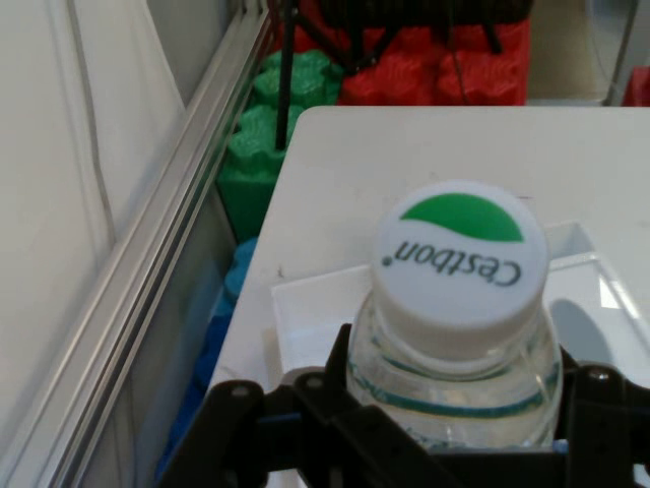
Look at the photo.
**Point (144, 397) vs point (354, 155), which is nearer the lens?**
point (354, 155)

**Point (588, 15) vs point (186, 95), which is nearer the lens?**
point (186, 95)

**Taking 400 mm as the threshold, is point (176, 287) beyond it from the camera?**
yes

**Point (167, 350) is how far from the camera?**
982 mm

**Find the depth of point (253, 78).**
1022 mm

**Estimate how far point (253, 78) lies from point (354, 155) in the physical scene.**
316 mm

